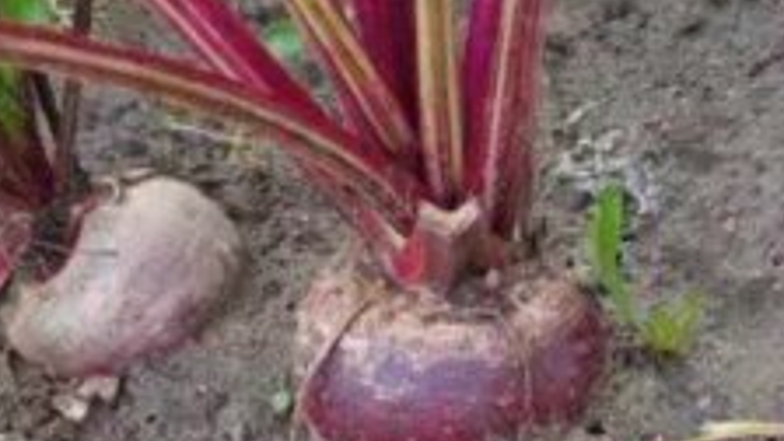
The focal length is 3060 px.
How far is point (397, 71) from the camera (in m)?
0.805
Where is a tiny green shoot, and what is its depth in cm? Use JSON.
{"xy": [617, 288], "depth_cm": 82.3}
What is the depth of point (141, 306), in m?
0.849
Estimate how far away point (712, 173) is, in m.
0.913
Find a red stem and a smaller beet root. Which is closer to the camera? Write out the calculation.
Red stem: at (110, 68), depth ≈ 73.2 cm
Smaller beet root: at (446, 362), depth ≈ 80.8 cm
Compare the depths: 73.2 < 80.8
Answer: red stem
